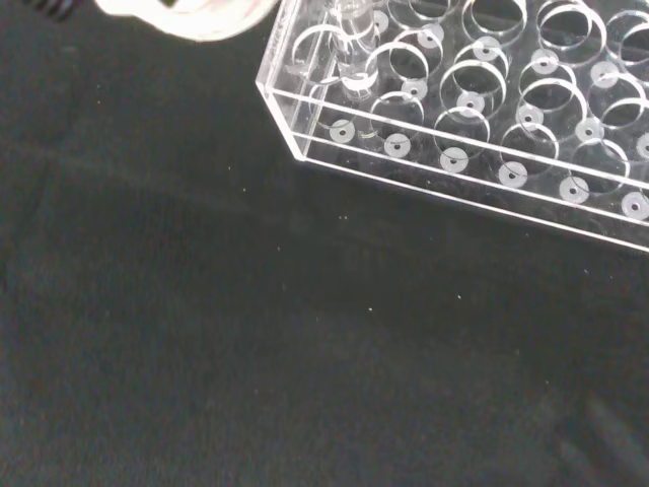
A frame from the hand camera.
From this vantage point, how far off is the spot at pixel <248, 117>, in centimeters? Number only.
27.2
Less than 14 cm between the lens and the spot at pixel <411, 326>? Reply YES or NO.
NO.
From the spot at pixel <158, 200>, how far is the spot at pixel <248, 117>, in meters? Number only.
0.053
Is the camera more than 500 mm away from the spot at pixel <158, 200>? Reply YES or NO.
NO.
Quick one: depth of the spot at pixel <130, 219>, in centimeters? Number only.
26.9
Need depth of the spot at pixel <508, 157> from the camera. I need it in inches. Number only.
9.8
